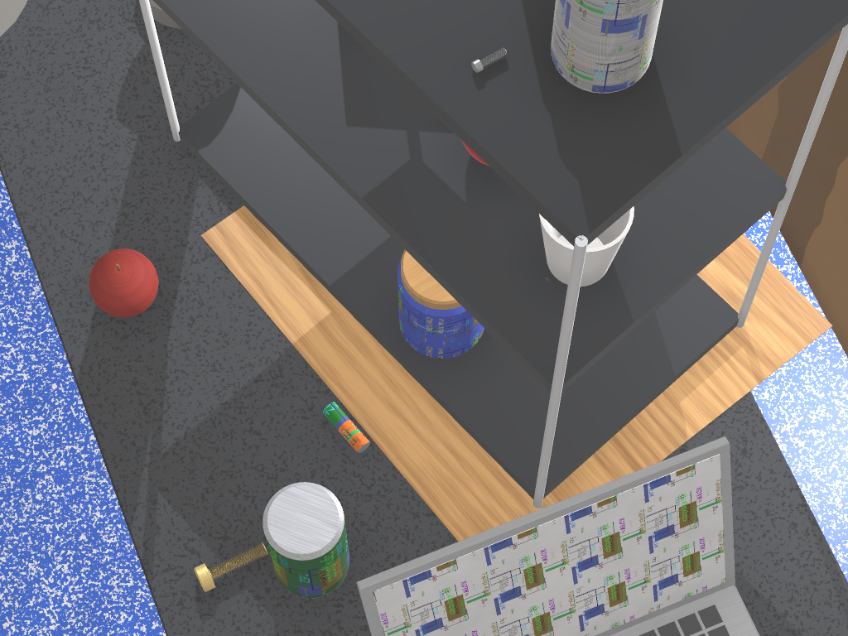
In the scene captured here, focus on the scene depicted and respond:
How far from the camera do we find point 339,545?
1.562 m

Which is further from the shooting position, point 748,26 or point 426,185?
point 426,185

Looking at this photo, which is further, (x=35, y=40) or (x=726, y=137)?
(x=35, y=40)

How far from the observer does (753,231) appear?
2.469 m

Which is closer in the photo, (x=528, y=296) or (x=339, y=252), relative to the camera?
(x=528, y=296)

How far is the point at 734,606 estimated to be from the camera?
163.3 cm

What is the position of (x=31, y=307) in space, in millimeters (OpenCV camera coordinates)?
(-495, -13, 2427)

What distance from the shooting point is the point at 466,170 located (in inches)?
59.42

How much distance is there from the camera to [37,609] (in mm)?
2270

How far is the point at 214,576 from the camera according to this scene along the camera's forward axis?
5.389 ft

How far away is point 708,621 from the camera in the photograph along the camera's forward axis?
1627mm

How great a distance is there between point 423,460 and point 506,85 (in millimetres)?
532

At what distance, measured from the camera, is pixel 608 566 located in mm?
1556

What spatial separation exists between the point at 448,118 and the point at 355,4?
10.4 cm

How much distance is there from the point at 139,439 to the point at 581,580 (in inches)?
16.67

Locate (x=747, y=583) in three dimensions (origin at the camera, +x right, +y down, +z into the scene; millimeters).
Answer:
(278, 228, 1654)

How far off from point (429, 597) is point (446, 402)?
0.252 meters
